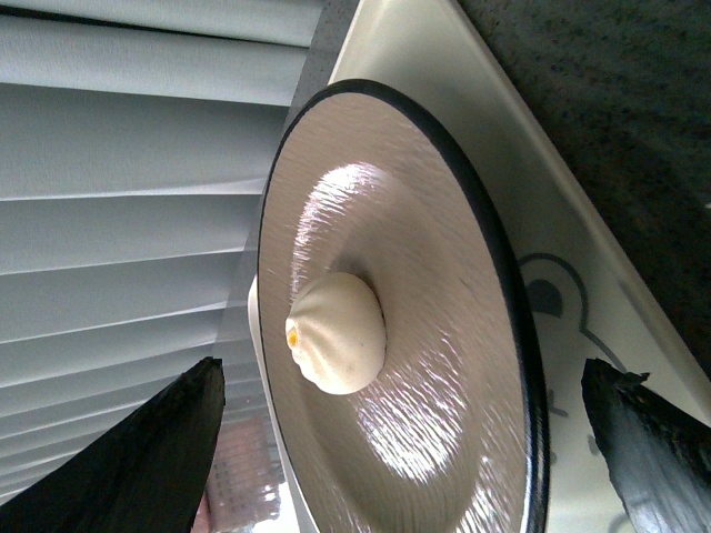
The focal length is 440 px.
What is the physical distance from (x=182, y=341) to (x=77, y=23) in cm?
56.0

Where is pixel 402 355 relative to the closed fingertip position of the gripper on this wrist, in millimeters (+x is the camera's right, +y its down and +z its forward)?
(12, 13, 87)

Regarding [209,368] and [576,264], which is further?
[576,264]

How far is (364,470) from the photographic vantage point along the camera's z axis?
219 millimetres

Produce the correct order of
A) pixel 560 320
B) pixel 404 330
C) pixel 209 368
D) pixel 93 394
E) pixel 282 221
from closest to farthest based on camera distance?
1. pixel 209 368
2. pixel 560 320
3. pixel 404 330
4. pixel 282 221
5. pixel 93 394

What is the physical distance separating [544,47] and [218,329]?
2.186 ft

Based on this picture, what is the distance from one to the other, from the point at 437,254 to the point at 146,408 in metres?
0.106

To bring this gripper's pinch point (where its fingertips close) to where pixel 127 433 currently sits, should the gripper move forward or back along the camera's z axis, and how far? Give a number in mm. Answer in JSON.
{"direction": "back", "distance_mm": 29}

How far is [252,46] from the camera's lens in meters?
0.294

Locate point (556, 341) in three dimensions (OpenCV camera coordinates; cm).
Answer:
(6.4, 2.2, 14.2)

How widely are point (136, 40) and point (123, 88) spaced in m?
0.035

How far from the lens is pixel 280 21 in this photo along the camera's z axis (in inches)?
10.97

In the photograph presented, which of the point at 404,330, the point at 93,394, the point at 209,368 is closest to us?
the point at 209,368

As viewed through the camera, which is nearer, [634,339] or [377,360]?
[634,339]

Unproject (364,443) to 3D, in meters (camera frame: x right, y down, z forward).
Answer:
(0.005, 0.087, 0.222)

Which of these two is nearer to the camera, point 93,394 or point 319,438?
point 319,438

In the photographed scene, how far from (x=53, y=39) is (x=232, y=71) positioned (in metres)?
0.101

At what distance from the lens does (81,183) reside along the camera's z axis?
338 millimetres

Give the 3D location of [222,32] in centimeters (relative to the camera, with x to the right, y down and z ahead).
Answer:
(-8.4, -15.0, 27.5)

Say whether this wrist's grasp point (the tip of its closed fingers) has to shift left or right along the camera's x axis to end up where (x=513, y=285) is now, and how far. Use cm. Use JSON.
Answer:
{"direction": "right", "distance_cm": 2.7}

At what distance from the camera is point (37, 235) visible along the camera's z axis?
402 millimetres

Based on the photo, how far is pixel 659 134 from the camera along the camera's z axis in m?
0.111

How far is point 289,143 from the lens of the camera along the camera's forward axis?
210 mm

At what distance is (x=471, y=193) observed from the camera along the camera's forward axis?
10.5 cm

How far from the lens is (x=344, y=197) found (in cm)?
20.2

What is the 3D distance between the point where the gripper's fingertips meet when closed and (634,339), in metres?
0.069

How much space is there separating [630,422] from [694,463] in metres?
0.013
